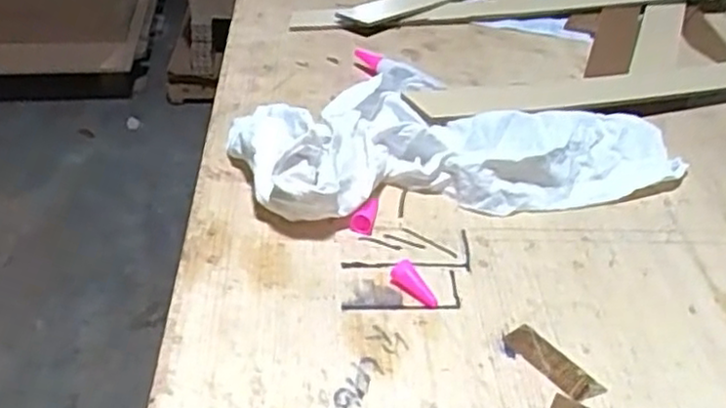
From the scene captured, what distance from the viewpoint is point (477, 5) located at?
2.518 ft

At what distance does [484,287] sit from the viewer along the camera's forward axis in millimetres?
441

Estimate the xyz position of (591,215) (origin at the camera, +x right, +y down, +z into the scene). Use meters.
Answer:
(0.163, 0.008, 0.502)

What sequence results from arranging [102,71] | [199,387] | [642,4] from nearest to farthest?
[199,387] → [642,4] → [102,71]

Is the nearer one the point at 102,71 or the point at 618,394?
the point at 618,394

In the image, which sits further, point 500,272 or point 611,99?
point 611,99

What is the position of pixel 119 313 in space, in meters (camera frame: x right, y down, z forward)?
(-0.497, 0.224, 1.438)

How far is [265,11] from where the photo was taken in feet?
2.327

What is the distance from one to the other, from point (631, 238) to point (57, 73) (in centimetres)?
184.6

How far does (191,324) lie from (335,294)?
0.087 meters

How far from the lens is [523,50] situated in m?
0.700

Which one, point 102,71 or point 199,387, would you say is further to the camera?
point 102,71

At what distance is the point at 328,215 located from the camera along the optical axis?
46.3 cm

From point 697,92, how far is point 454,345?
37.2 centimetres

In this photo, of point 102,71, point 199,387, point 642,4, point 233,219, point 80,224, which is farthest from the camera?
point 102,71

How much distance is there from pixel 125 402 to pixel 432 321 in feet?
3.474

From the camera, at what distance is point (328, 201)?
0.453 metres

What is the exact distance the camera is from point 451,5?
74.6 centimetres

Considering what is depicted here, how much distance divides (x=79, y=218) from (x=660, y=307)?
1555mm

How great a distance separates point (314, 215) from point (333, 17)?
31.1 centimetres

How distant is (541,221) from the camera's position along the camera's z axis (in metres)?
0.493

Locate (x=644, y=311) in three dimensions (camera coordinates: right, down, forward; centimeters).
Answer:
(17.2, 6.6, 43.1)

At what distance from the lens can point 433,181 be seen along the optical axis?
1.656ft
